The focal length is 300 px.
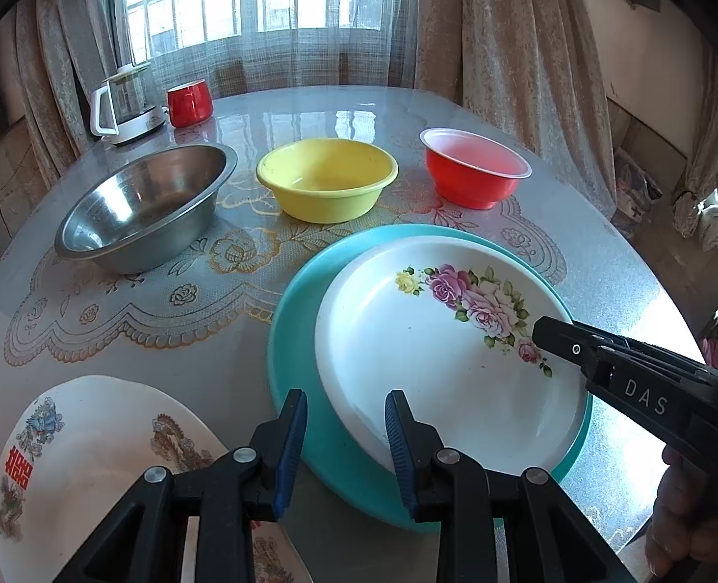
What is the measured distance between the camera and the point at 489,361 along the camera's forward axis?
0.158m

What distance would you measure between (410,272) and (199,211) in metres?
0.155

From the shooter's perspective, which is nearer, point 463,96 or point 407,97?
point 407,97

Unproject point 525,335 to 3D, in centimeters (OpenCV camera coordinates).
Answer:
(10.7, 2.6, 16.9)

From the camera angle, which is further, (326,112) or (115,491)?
(326,112)

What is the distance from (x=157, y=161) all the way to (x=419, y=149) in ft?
1.052

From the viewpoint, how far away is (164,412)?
98 mm

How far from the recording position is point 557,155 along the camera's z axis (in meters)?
0.867

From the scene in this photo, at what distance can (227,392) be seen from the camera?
14.4 centimetres

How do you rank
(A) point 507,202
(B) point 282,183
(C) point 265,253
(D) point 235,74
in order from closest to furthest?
1. (C) point 265,253
2. (B) point 282,183
3. (A) point 507,202
4. (D) point 235,74

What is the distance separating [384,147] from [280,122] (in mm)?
196

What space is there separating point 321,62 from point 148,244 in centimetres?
99.7

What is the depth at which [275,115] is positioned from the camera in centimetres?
46.2

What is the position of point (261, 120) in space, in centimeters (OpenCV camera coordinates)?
(-16.5, -30.3, 44.6)

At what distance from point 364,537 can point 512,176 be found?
0.921 ft

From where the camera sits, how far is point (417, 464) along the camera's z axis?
0.237 ft

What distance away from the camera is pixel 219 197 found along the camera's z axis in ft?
0.884

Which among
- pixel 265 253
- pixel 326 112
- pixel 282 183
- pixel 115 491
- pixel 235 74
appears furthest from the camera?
pixel 235 74

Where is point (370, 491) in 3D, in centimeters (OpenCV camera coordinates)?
(0.6, 8.3, 10.6)

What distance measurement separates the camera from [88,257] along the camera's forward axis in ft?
0.446

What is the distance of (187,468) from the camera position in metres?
0.090

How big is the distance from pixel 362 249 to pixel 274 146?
0.821 feet
